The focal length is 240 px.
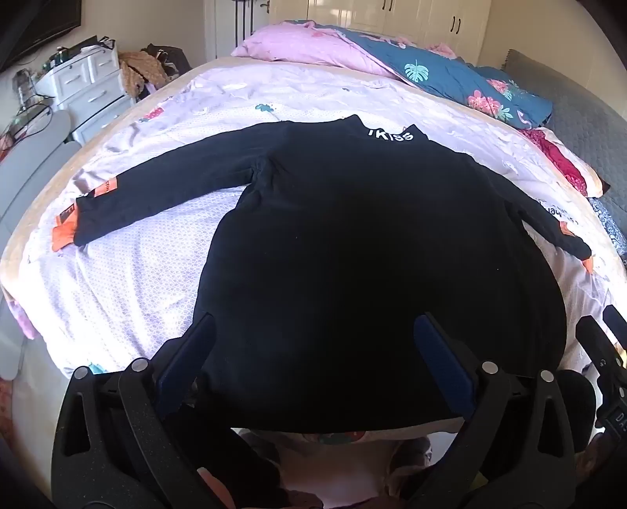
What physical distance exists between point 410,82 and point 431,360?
1148 mm

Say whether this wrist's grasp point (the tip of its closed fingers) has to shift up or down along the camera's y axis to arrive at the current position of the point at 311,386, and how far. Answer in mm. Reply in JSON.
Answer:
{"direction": "down", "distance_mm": 59}

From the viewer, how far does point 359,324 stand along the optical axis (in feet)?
0.568

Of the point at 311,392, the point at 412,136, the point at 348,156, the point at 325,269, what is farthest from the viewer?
the point at 412,136

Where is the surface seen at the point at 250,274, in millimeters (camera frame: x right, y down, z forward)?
(-48, 19, 181)

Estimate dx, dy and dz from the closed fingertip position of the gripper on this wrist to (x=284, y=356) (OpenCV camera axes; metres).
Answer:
(-0.020, 0.039, 0.024)

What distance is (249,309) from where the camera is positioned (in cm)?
16.7

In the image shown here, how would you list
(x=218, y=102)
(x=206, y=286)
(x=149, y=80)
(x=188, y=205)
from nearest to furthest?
1. (x=206, y=286)
2. (x=188, y=205)
3. (x=218, y=102)
4. (x=149, y=80)

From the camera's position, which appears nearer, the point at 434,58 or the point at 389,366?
the point at 389,366

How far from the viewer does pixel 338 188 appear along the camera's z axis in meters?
0.274

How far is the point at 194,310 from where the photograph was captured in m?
0.165

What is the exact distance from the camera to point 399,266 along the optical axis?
0.210m

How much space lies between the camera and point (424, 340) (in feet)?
0.320

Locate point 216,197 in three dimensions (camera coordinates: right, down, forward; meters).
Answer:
(-0.109, -0.059, 0.255)

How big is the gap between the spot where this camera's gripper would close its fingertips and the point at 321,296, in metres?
0.052

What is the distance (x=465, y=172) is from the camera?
13.38 inches

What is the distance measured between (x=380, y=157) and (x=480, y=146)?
0.373 metres

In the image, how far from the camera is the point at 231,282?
6.86 inches

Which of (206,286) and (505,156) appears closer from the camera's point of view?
(206,286)

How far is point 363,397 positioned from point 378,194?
0.219 m

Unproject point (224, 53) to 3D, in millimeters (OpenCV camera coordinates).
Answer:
(-1211, -2681, 2309)

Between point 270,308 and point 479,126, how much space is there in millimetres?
807

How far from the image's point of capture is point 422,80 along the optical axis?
793mm

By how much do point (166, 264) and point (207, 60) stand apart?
3642 mm

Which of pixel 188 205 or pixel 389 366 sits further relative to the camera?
pixel 188 205

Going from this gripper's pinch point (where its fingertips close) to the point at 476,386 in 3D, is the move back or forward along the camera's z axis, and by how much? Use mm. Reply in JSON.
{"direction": "back", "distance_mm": 74}
